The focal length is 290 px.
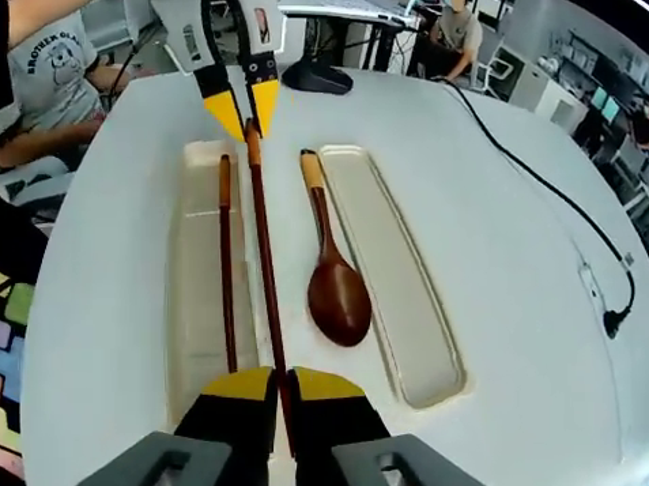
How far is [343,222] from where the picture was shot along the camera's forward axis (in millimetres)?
223

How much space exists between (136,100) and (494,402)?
1.676 ft

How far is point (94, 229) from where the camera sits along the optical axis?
17.7 cm

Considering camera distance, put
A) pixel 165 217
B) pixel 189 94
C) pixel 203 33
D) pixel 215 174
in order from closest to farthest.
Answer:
1. pixel 203 33
2. pixel 165 217
3. pixel 215 174
4. pixel 189 94

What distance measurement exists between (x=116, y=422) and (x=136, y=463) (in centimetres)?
11.7

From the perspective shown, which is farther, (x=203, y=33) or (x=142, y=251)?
(x=142, y=251)

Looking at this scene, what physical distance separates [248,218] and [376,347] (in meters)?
0.130

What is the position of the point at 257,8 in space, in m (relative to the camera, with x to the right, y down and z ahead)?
(-0.037, -0.153, 0.137)

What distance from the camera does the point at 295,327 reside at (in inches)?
6.69

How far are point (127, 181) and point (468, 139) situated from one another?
429mm

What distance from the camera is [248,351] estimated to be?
15.5cm

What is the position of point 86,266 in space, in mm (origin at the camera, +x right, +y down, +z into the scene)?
(-175, 18, 159)

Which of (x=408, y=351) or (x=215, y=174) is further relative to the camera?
(x=215, y=174)

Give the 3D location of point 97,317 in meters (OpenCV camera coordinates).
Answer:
(-0.148, 0.051, 0.141)

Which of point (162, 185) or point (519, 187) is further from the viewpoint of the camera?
point (519, 187)

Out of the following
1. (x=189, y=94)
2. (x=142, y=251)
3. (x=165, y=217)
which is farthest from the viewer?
(x=189, y=94)

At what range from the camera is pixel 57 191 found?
27.4 centimetres

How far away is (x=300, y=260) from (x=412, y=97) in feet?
1.194

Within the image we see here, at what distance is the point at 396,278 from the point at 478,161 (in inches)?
9.41

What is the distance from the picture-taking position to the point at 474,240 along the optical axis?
9.56 inches

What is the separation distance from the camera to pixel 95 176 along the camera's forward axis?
8.23 inches

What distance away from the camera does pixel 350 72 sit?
1.396 feet

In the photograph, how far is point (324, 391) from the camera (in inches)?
3.36
